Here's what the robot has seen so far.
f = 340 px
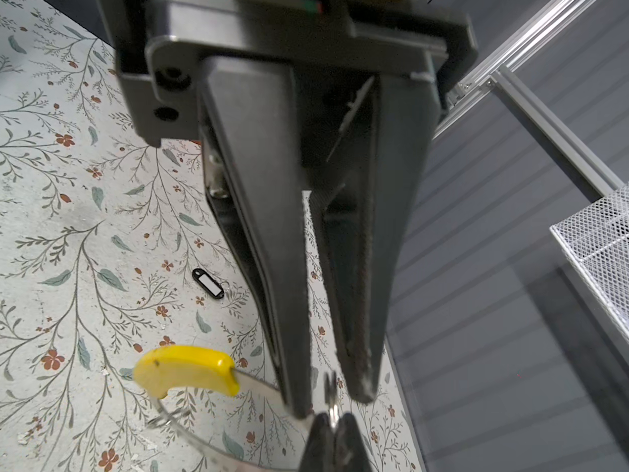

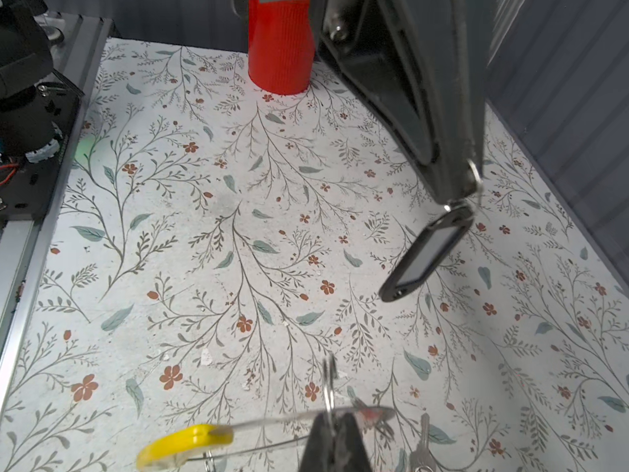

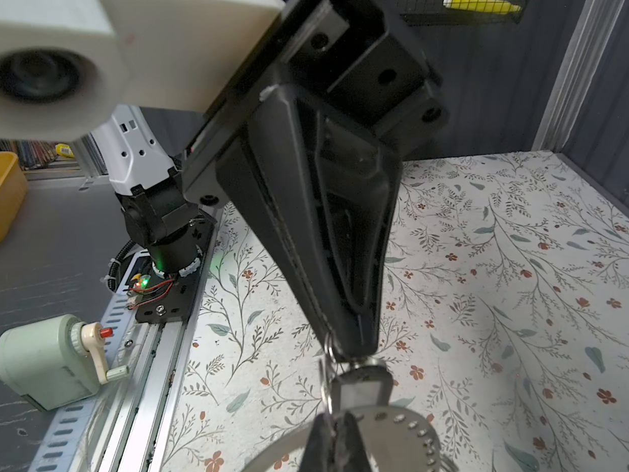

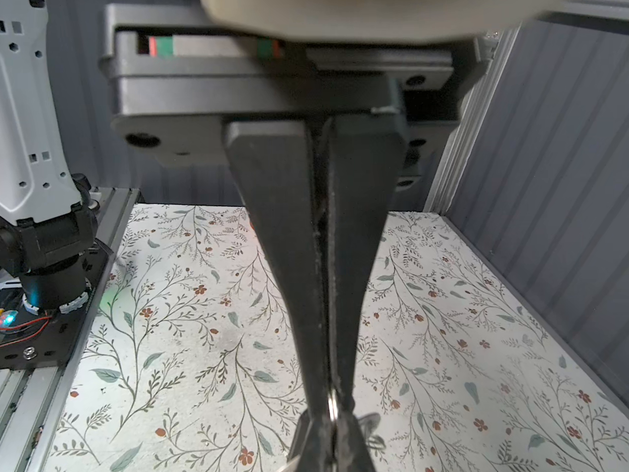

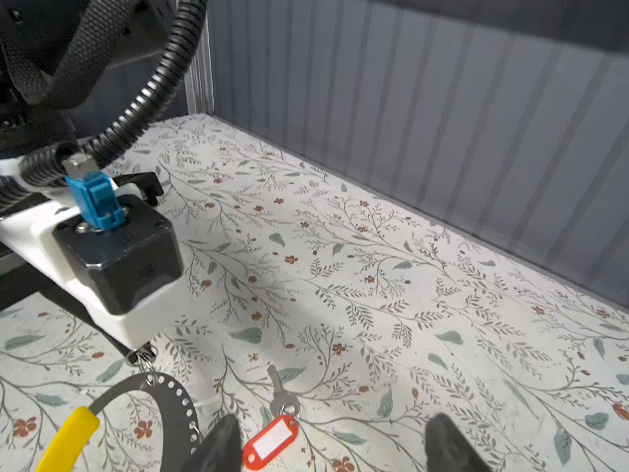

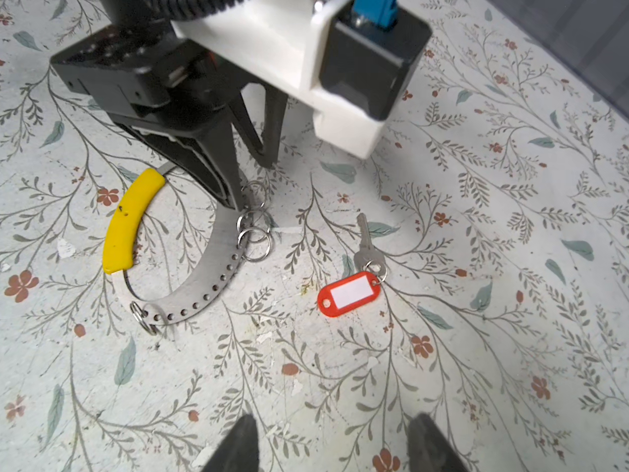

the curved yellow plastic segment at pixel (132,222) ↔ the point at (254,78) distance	13.8 centimeters.
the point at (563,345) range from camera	24.9 centimeters.
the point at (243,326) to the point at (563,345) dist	24.1 centimeters.
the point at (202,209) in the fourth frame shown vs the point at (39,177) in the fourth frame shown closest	The point at (39,177) in the fourth frame shown.
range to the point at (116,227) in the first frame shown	40.1 centimeters.
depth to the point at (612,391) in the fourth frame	51.0 centimeters.
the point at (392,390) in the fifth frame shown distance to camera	32.3 centimeters.
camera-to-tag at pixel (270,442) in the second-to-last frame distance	27.8 centimeters.
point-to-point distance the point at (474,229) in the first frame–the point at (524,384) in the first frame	27.8 centimeters.
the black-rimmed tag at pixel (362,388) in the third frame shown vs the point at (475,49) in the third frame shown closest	The black-rimmed tag at pixel (362,388) in the third frame shown.
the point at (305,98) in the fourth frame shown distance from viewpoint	8.3 centimeters.
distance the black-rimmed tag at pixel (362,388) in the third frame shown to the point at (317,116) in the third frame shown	8.4 centimeters.
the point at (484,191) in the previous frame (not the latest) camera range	53.8 centimeters.
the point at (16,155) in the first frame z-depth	36.7 centimeters.
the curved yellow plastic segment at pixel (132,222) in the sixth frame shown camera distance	25.0 centimeters.
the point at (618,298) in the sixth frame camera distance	27.3 centimeters.
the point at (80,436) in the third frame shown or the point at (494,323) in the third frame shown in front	The point at (80,436) in the third frame shown.
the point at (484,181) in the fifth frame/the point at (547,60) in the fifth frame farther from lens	The point at (484,181) in the fifth frame.
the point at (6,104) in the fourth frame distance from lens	31.5 centimeters.
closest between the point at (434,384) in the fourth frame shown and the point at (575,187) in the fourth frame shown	The point at (434,384) in the fourth frame shown.
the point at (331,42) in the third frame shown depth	11.2 centimeters.
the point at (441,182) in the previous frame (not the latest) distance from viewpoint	57.9 centimeters.
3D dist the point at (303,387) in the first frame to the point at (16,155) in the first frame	42.5 centimeters.
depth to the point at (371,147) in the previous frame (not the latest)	64.2 centimeters.
